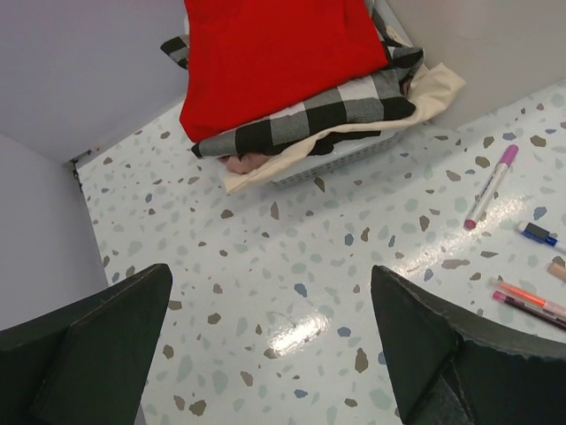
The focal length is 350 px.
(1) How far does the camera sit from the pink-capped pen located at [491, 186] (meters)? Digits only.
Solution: 0.416
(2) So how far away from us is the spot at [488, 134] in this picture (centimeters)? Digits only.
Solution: 45.0
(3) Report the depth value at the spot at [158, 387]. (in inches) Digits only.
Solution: 17.5
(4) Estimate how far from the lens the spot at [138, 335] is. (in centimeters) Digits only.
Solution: 11.4
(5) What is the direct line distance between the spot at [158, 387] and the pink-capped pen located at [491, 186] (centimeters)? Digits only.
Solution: 49.1
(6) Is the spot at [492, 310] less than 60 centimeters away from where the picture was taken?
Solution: yes
